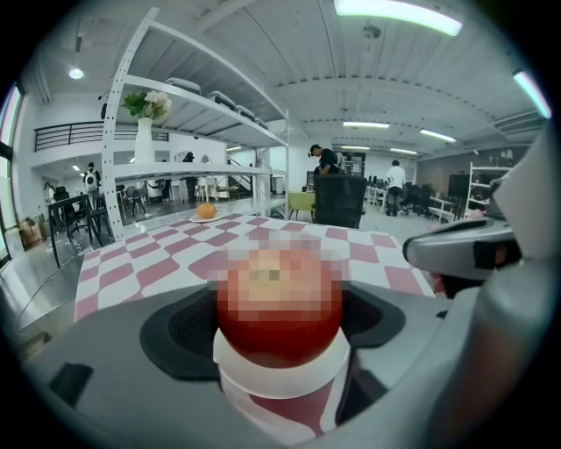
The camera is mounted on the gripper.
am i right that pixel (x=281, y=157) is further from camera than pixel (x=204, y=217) yes
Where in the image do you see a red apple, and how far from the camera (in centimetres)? (x=279, y=302), 5.4 cm
